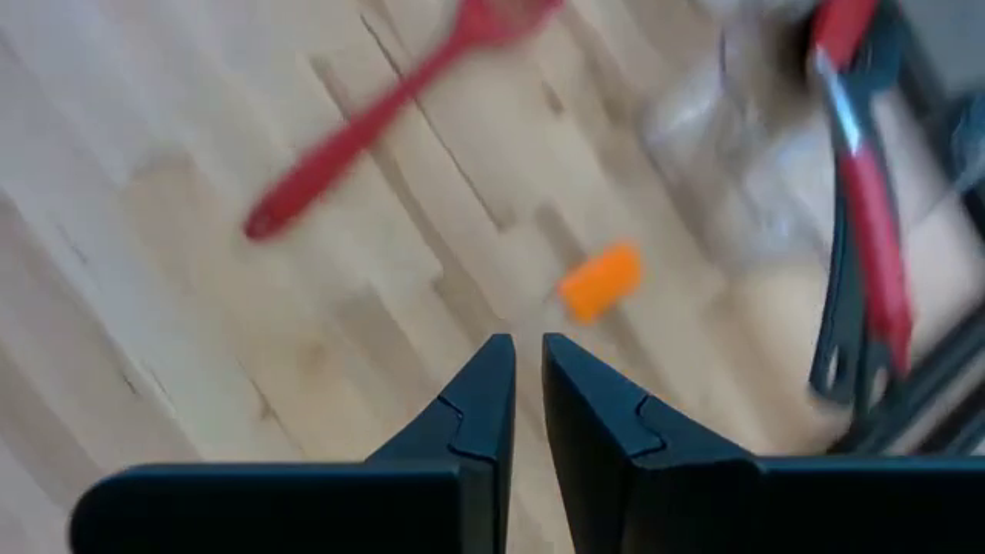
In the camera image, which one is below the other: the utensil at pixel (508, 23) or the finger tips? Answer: the finger tips
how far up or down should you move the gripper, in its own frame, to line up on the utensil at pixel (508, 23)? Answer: up 9.4 centimeters
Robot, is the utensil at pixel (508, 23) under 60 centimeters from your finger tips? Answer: yes
